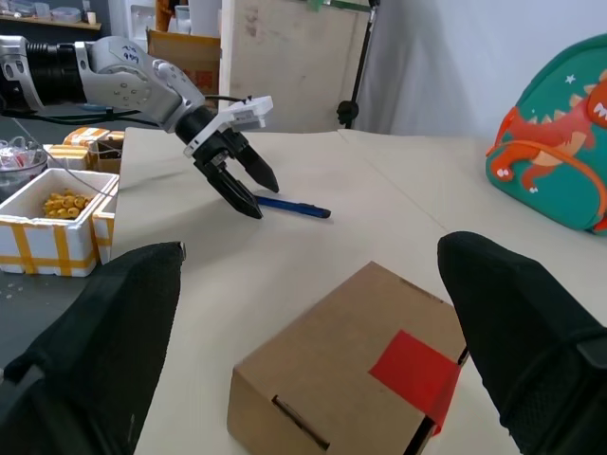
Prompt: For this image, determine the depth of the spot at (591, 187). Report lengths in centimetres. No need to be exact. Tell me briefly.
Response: Maybe 54 cm.

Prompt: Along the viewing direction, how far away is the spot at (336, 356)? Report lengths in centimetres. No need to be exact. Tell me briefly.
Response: 22 cm, roughly.

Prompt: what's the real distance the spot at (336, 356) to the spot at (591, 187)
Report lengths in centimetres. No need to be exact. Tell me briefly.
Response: It comes to 53 cm.

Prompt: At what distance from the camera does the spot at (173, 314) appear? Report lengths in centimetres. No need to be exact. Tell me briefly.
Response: Roughly 10 cm from the viewpoint.

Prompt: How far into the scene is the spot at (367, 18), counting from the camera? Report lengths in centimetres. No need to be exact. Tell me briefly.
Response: It's 101 cm away.

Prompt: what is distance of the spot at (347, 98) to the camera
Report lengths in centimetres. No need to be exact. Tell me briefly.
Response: I'd estimate 111 cm.

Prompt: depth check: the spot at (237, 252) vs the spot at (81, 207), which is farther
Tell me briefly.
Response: The spot at (81, 207), it's more distant.

